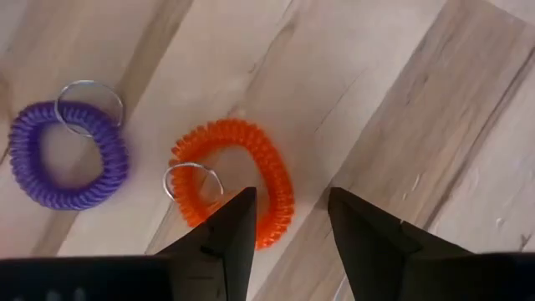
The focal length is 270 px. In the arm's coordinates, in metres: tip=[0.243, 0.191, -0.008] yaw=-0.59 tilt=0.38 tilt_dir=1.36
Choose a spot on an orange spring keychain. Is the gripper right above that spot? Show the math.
Orange spring keychain: pixel (238, 181)
Spot straight below the gripper: (297, 198)
Gap right in the image ≈ -0.025 m
Gap up in the image ≈ 0.006 m
Image right, in the arm's axes = (cos(yaw), sin(yaw)) = (cos(-0.59), sin(-0.59)) = (0.831, -0.556)
Image up, in the arm's axes = (-sin(yaw), cos(yaw)) = (0.556, 0.831)
Move = gap right × image right + gap up × image up = -0.025 × (0.831, -0.556) + 0.006 × (0.556, 0.831) = (-0.017, 0.019) m
Target = tip + move = (0.243, 0.191) + (-0.017, 0.019) = (0.226, 0.210) m
Length of the move = √((-0.017)² + 0.019²) = 0.025 m
Lined up (within 0.02 m)? 0.025 ≥ 0.02, so no
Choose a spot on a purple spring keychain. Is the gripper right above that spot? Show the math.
Purple spring keychain: pixel (67, 155)
Spot straight below the gripper: (297, 198)
Gap right in the image ≈ -0.104 m
Gap up in the image ≈ 0.017 m
Image right, in the arm's axes = (cos(yaw), sin(yaw)) = (cos(-0.59), sin(-0.59)) = (0.831, -0.556)
Image up, in the arm's axes = (-sin(yaw), cos(yaw)) = (0.556, 0.831)
Move = gap right × image right + gap up × image up = -0.104 × (0.831, -0.556) + 0.017 × (0.556, 0.831) = (-0.077, 0.072) m
Target = tip + move = (0.243, 0.191) + (-0.077, 0.072) = (0.166, 0.263) m
Length of the move = √((-0.077)² + 0.072²) = 0.105 m
Lined up (within 0.02 m)? 0.105 ≥ 0.02, so no
